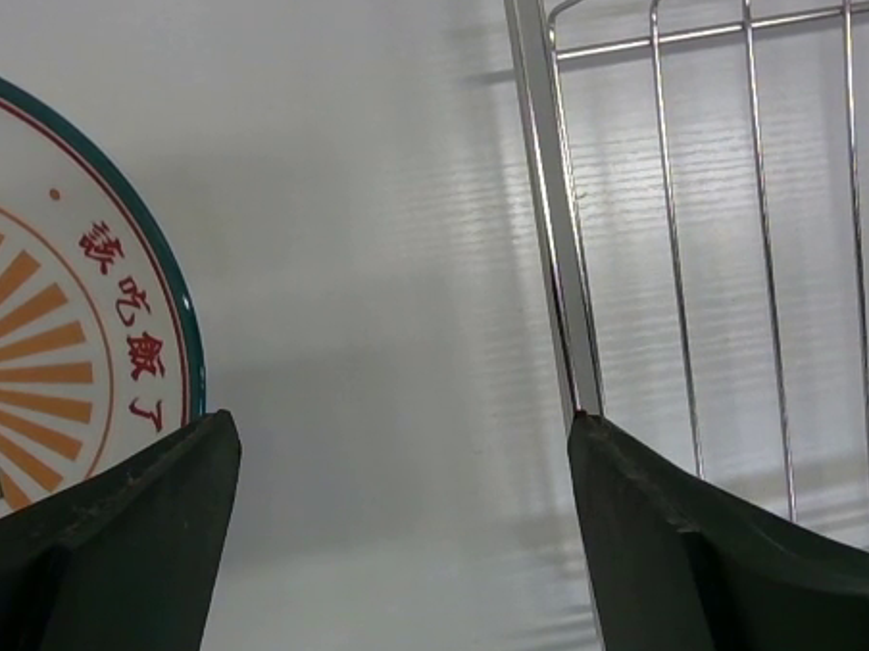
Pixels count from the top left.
If I wanted my jaws lined up with the orange-patterned plate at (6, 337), how far would I slide sideways? In cm, please. Just the number. Positive means right.
=> -12.9
Give me the side offset to the dish rack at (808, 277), measured from the fingertips. In cm, please. Just the number. Use signs: + is right.
=> +13.9
How far forward of the tool tip is the orange-patterned plate, along the tool axis? In cm, please. Just the number.
=> 7.3
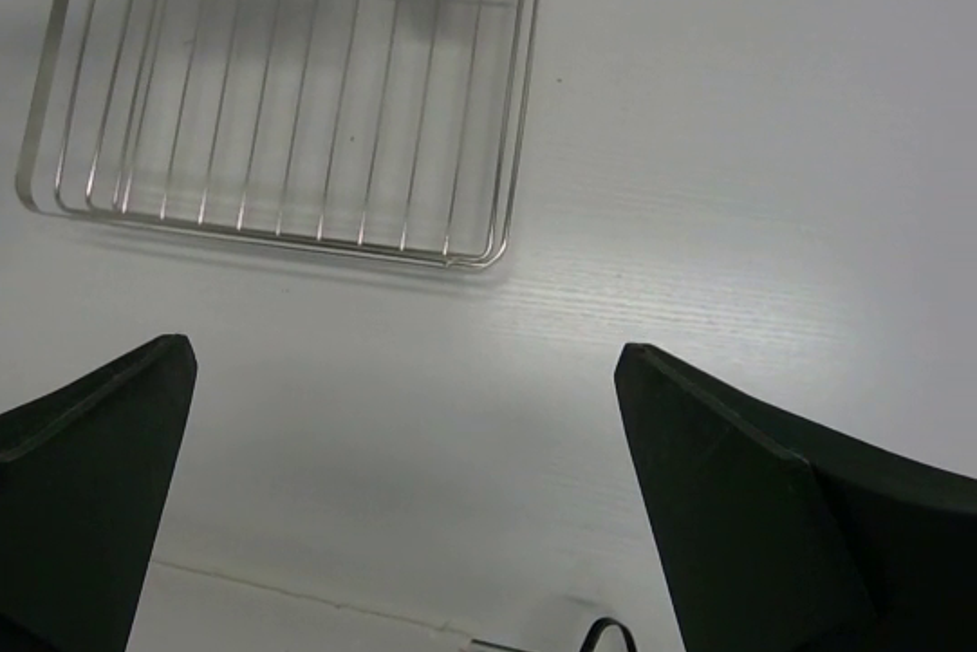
If I wanted my jaws lined up with the rack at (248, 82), how far would I slide sideways? In cm, please. Just the number. Positive means right.
=> -11.8
How far forward of the tool tip is the rack, along the tool axis? In cm, please. Just the number.
=> 37.2
